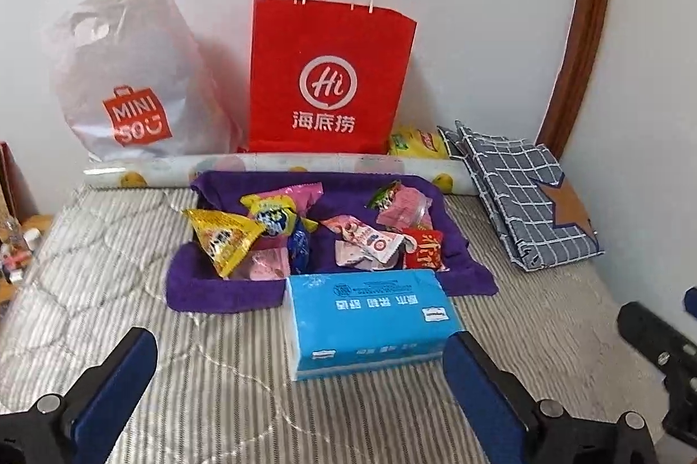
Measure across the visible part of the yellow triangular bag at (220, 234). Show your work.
True span ≈ 6.0 cm
Edges: (200, 247), (247, 217)
Apparent span = sqrt((247 - 200)^2 + (247 - 217)^2) = 56 px
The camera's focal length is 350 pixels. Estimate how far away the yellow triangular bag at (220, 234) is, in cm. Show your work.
Distance = focal length * true span / apparent span = 350 * 6.0 / 56 = 37.5 cm
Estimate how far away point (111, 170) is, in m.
0.461
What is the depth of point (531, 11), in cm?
48.7
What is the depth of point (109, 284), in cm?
35.8
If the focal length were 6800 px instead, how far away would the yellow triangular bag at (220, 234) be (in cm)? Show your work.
Distance = focal length * true span / apparent span = 6800 * 6.0 / 56 = 728.6 cm
